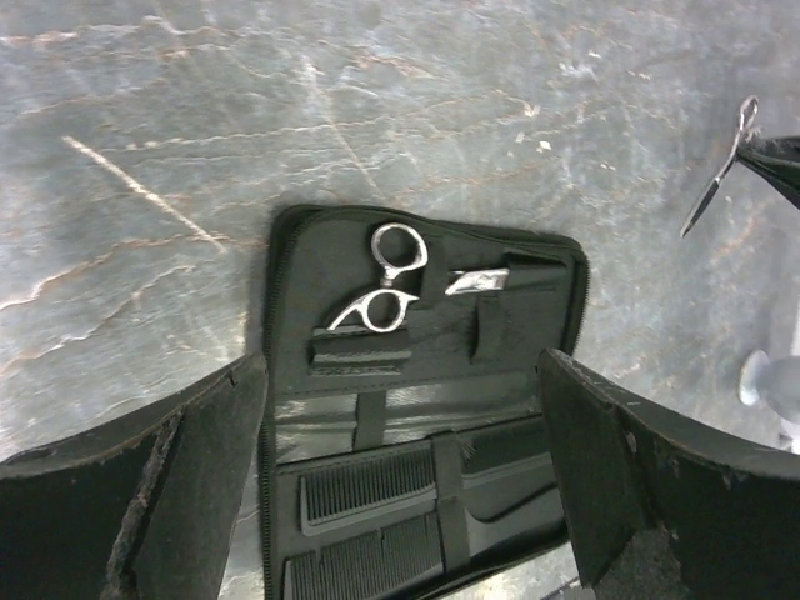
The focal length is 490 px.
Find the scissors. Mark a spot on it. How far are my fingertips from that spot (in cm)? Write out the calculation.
Where the fingertips would meet: pixel (401, 363), depth ≈ 14.9 cm
Scissors: pixel (488, 280), depth ≈ 28.4 cm
Forward = object depth − fingertip depth = 28.4 − 14.9 = 13.5 cm
Right of the fingertips ≈ 4.8 cm
Down from the fingertips ≈ -3.1 cm
Straight-line distance = √(forward² + right² + down²) = √(13.5² + 4.8² + (-3.1)²) = 14.7 cm
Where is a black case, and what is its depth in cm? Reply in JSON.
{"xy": [409, 480], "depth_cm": 27.1}
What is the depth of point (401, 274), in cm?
25.4
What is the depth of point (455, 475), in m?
0.288
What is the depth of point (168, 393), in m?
0.210
